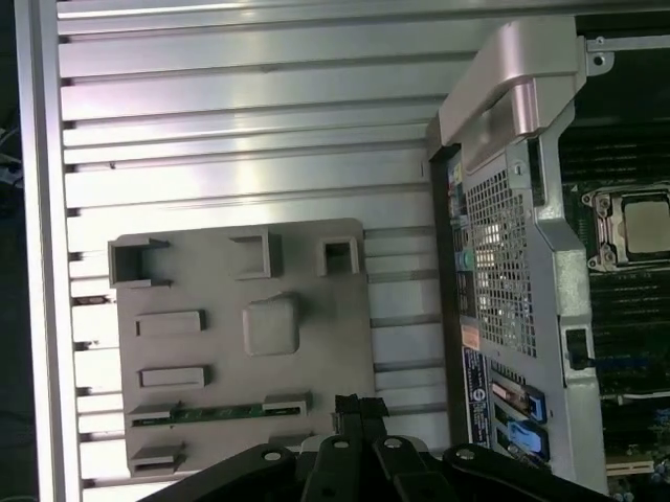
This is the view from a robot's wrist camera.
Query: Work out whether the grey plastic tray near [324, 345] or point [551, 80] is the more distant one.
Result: the grey plastic tray near [324, 345]
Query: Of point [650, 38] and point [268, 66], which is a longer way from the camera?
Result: point [268, 66]
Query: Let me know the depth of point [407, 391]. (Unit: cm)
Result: approx. 36.7 cm
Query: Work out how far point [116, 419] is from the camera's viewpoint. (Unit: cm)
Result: approx. 36.1 cm
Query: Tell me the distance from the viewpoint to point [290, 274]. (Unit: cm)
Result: approx. 36.1 cm
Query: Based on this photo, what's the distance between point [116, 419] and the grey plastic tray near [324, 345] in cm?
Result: approx. 19.4 cm
